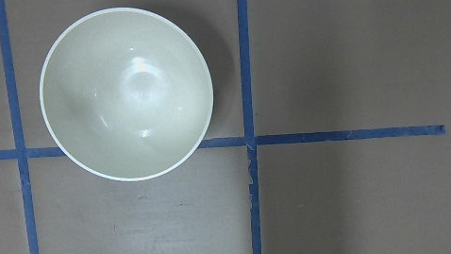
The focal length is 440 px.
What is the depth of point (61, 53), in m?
0.384
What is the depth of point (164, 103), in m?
0.457
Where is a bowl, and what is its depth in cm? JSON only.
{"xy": [126, 93], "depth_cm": 45.0}
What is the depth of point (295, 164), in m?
0.469
